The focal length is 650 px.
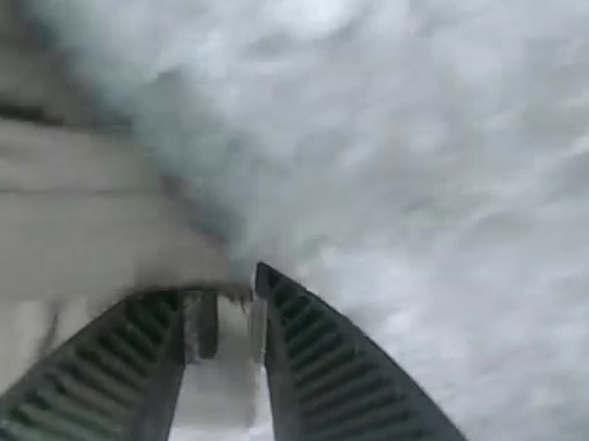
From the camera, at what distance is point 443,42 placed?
0.116 meters

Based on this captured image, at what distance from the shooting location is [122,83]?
0.401ft

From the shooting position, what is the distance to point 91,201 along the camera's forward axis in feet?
0.415

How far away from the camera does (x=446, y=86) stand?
121mm

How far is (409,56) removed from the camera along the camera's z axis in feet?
0.387

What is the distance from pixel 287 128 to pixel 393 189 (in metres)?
0.026

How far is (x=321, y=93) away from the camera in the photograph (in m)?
0.122

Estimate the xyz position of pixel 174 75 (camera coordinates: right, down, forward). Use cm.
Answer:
(-2.3, -2.8, 12.0)

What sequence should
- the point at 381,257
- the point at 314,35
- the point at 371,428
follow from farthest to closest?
the point at 381,257 → the point at 314,35 → the point at 371,428

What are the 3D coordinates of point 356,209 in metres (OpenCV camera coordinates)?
(0.013, -0.002, 0.138)

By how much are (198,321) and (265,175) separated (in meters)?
0.032

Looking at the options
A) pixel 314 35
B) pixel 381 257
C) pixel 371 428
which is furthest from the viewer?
pixel 381 257

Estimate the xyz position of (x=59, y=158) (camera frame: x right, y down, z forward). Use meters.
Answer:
(-0.045, -0.012, 0.122)

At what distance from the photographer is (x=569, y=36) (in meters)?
0.116

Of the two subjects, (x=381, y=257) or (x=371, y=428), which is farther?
(x=381, y=257)

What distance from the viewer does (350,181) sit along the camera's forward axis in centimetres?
13.3

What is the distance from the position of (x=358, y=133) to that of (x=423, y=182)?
1.8 cm

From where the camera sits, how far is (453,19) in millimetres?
114

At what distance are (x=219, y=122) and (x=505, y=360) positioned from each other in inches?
3.58

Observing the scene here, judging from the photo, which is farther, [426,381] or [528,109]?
[426,381]

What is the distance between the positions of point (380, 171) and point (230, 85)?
3.5 centimetres
